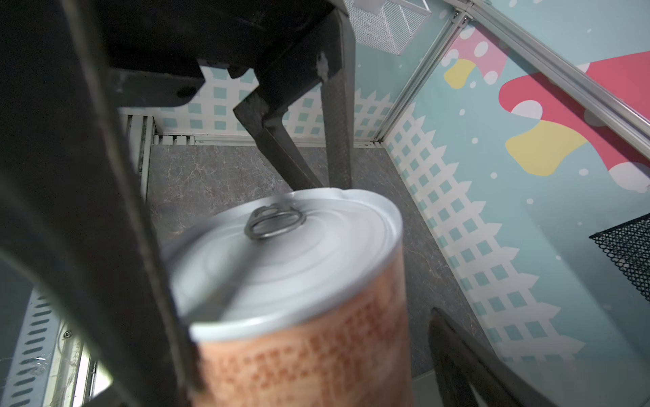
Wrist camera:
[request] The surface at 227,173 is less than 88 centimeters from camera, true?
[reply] Yes
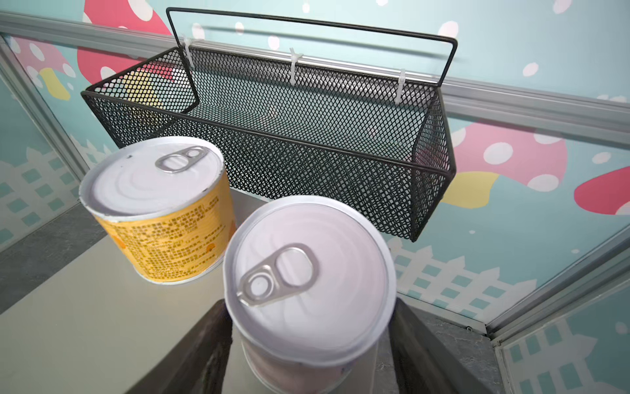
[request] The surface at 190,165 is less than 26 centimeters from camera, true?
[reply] Yes
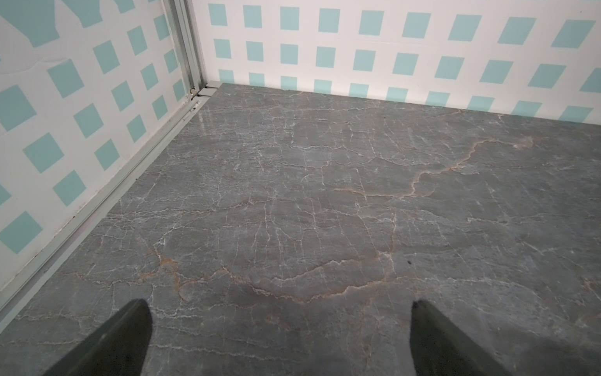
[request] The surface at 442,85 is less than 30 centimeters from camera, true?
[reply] No
